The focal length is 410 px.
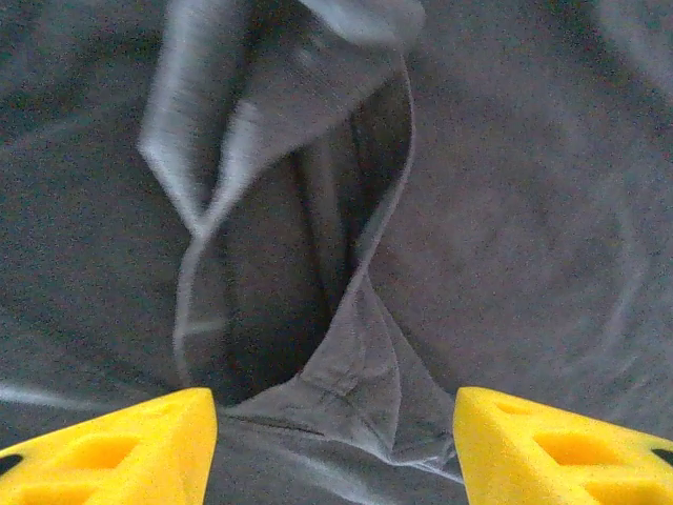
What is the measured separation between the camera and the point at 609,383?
0.232 m

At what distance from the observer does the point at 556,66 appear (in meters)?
0.163

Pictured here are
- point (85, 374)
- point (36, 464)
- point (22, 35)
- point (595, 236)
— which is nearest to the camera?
point (36, 464)

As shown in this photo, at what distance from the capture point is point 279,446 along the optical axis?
189mm

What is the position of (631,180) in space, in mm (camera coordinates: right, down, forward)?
(140, -34, 190)

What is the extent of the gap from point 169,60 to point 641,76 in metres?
0.189

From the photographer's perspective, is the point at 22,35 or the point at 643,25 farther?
the point at 643,25

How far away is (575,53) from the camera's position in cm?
16.3

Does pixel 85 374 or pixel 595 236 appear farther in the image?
pixel 595 236

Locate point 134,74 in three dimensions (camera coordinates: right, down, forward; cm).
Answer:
(-6.2, -5.6, 12.9)

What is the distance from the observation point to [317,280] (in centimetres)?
16.4

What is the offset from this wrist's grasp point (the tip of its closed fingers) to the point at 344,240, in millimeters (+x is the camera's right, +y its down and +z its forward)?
(5, -40, 67)

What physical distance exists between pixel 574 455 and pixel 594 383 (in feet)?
0.634

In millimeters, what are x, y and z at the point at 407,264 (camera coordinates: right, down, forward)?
(33, 5, 175)

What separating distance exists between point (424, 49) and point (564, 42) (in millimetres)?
60

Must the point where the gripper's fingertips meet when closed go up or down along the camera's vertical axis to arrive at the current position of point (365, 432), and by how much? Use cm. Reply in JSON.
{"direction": "down", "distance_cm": 3.9}

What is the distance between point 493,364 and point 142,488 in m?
0.183

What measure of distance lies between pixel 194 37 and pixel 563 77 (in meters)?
0.142

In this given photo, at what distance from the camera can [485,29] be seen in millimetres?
152

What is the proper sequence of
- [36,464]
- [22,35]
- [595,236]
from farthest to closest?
[595,236] → [22,35] → [36,464]

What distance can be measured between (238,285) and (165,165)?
51 millimetres

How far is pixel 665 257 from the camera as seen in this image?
8.32 inches

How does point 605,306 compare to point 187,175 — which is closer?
point 187,175

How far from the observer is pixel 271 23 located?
0.133 m

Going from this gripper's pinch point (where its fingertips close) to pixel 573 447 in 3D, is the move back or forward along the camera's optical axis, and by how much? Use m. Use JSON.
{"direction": "back", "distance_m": 0.022}

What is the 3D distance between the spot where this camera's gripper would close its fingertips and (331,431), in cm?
8.4

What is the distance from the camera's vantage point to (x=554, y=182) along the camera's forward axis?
0.180 m
